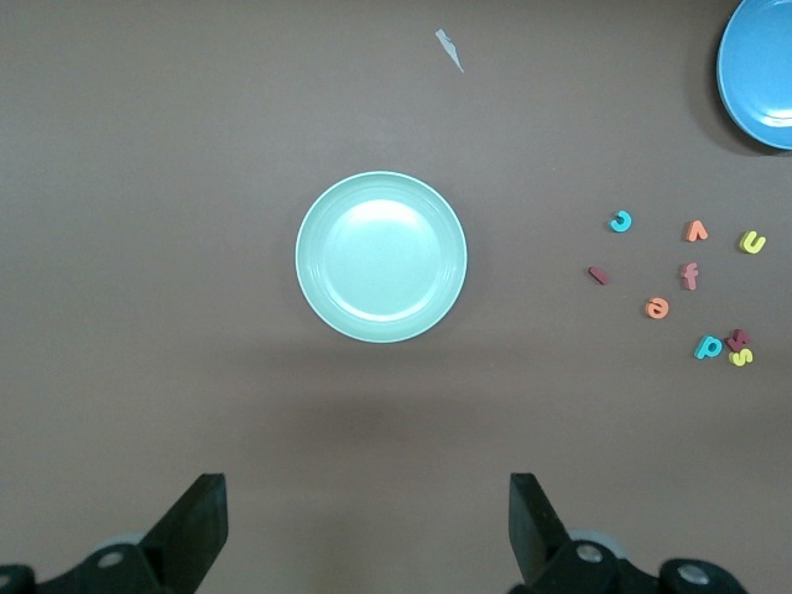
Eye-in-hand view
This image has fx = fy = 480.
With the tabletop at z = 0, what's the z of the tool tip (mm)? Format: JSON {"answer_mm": 424}
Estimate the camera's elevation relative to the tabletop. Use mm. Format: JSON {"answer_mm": 579}
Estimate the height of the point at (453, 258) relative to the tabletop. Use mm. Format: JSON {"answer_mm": 15}
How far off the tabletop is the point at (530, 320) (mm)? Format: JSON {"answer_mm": 0}
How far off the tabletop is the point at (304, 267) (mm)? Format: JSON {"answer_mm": 19}
